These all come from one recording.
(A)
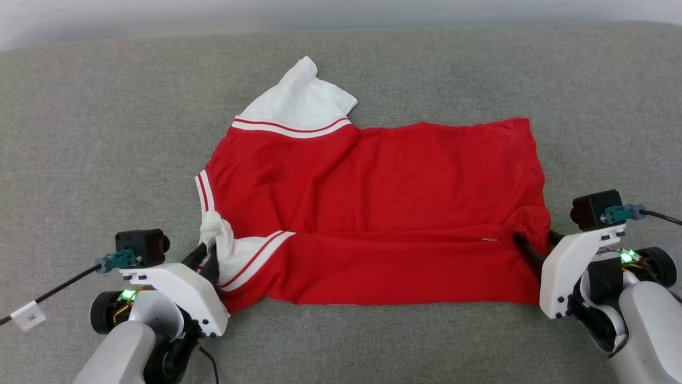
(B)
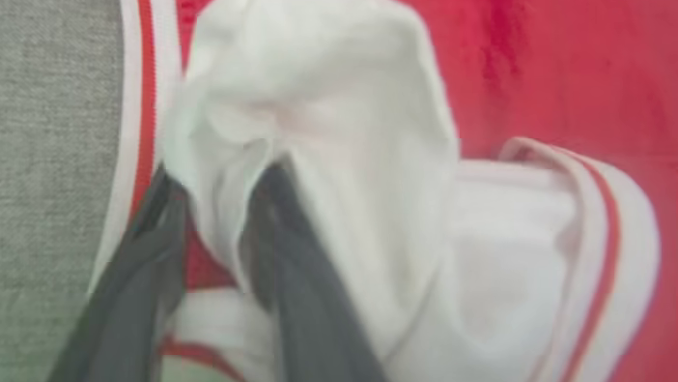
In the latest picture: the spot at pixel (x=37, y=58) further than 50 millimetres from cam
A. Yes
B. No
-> A
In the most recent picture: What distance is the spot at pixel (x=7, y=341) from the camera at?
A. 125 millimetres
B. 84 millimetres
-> B
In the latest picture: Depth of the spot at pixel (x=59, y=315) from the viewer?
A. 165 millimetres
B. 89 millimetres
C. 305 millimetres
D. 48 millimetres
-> B
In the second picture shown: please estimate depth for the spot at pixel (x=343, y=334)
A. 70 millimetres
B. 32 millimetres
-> A
